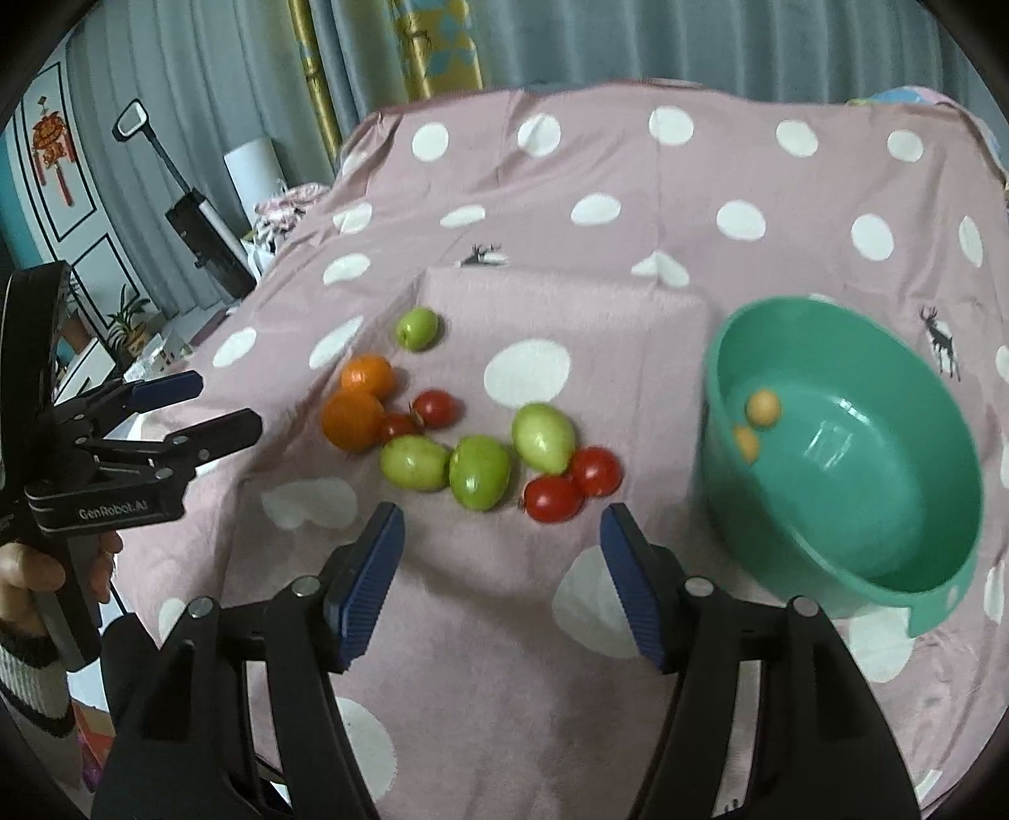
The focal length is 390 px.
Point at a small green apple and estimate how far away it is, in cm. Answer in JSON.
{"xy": [418, 328], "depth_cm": 32.3}
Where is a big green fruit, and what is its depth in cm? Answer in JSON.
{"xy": [478, 465], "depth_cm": 21.1}
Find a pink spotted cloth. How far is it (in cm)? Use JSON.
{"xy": [583, 237], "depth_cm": 43.4}
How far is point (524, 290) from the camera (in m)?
0.337
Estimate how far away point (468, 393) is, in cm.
29.4
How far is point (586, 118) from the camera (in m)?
0.448
